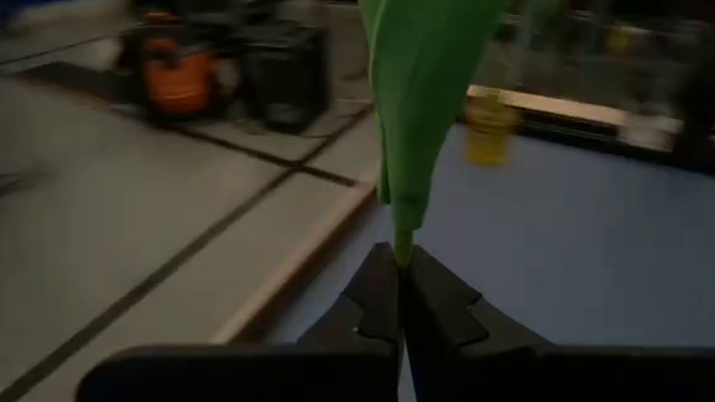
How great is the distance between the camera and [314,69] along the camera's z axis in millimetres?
2498

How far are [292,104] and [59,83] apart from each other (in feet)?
7.24

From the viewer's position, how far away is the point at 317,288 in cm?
42.7

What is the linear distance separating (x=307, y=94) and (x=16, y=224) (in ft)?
5.29

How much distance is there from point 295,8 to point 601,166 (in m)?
4.03

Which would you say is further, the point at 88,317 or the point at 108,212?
the point at 108,212

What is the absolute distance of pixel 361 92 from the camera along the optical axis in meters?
3.02

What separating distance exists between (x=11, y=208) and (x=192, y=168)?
85.1 centimetres

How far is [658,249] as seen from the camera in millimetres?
446

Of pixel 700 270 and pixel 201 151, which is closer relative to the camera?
pixel 700 270

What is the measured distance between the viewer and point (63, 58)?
3.77 metres

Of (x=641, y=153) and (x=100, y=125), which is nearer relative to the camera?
(x=641, y=153)

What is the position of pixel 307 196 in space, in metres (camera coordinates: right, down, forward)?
(-0.247, -0.025, 2.000)

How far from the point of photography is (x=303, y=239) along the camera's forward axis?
1748 millimetres

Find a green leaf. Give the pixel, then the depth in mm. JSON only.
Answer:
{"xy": [401, 255], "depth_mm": 94}

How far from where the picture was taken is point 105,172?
7.334 feet

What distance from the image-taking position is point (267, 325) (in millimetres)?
386

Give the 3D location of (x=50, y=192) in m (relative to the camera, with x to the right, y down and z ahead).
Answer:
(-1.599, -0.045, 2.110)
